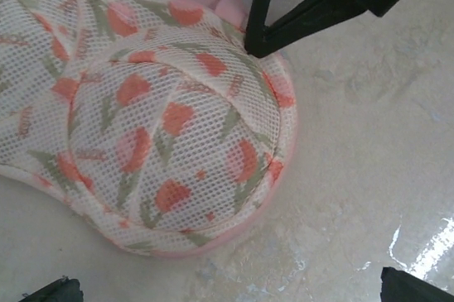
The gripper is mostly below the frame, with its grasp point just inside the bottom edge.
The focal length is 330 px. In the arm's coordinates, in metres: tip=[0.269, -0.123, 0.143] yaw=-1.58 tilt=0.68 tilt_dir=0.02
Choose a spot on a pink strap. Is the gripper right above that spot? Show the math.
Pink strap: at (227, 7)
Spot straight below the gripper: (234, 270)
Error right in the picture ≈ -0.003 m
Error up in the picture ≈ 0.197 m
Picture right, in the arm's axes = (cos(yaw), sin(yaw)) = (cos(-1.58), sin(-1.58)) = (-0.009, -1.000)
Picture up, in the arm's axes = (-sin(yaw), cos(yaw)) = (1.000, -0.009)
Move = error right × picture right + error up × picture up = -0.003 × (-0.009, -1.000) + 0.197 × (1.000, -0.009) = (0.197, 0.001) m
New position = tip + move = (0.269, -0.123) + (0.197, 0.001) = (0.466, -0.122) m
Distance to move = √(0.197² + 0.001²) = 0.197 m
Lined up (within 0.02 m)? 0.197 ≥ 0.02, so no
